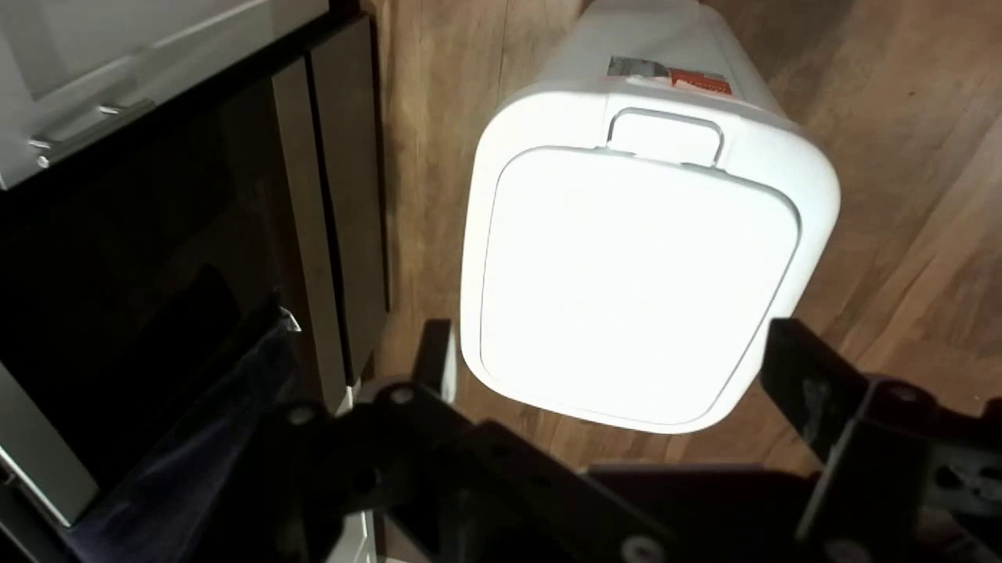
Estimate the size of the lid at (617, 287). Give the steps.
True size ≈ 26.6 cm
Opposite edges: (485, 263), (764, 315)
Size in pixels = sqrt((764 - 485)^2 + (315 - 263)^2) = 284 px
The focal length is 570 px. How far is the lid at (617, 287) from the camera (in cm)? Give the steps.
Distance = focal length * true size / size in pixels = 570 * 26.6 / 284 = 53.4 cm
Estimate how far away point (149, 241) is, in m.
0.60
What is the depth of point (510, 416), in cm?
166.9
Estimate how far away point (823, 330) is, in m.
1.22
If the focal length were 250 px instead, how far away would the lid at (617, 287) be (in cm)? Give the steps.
Distance = focal length * true size / size in pixels = 250 * 26.6 / 284 = 23.4 cm
